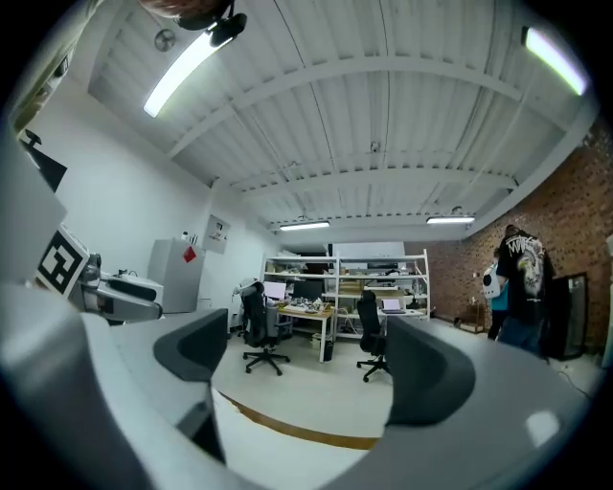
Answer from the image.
Query: For this image, is the camera closer to the point at (x=277, y=297) or not, when compared with the point at (x=261, y=361)?
Result: no
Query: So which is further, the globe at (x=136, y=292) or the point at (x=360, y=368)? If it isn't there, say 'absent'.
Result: absent
Query: Locate any shelves and estimate the distance from the camera (feet). If it isn't there, say 'absent'.
Result: (x=346, y=274), 8.4ft
